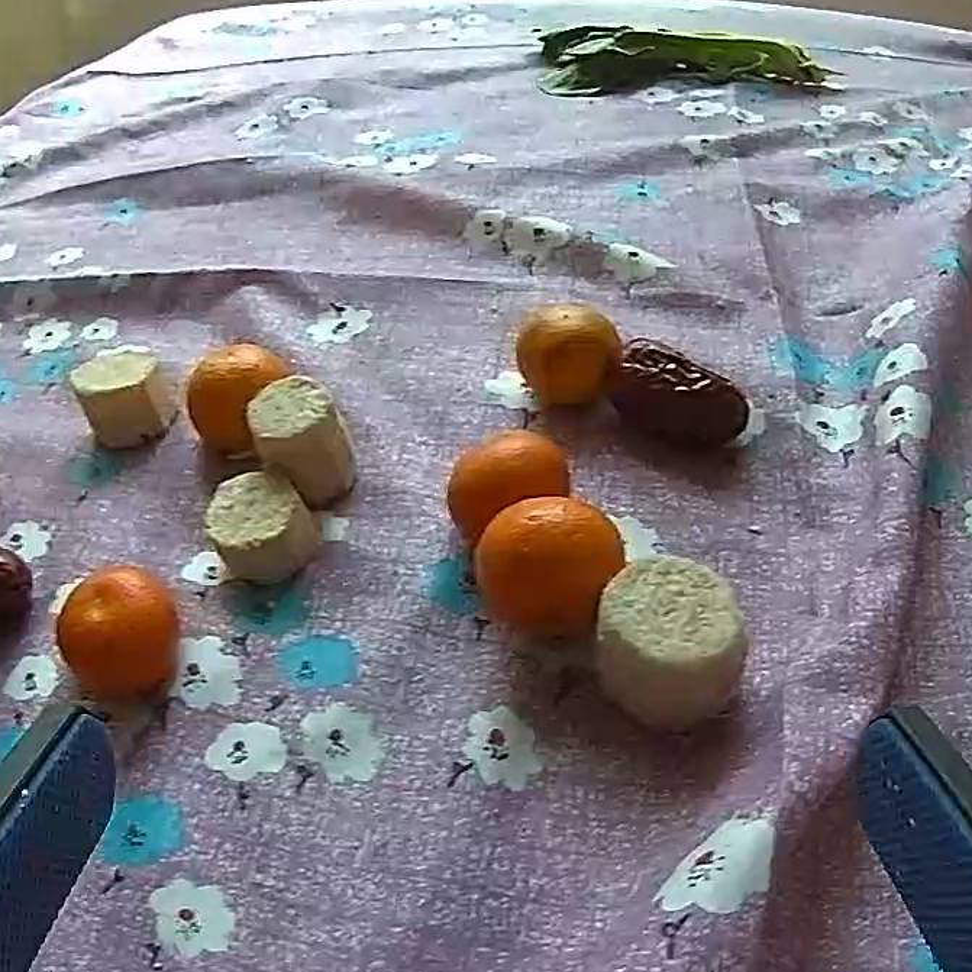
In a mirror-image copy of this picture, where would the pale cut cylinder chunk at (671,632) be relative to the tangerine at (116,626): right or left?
Left
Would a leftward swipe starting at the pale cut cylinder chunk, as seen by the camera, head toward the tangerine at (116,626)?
Yes
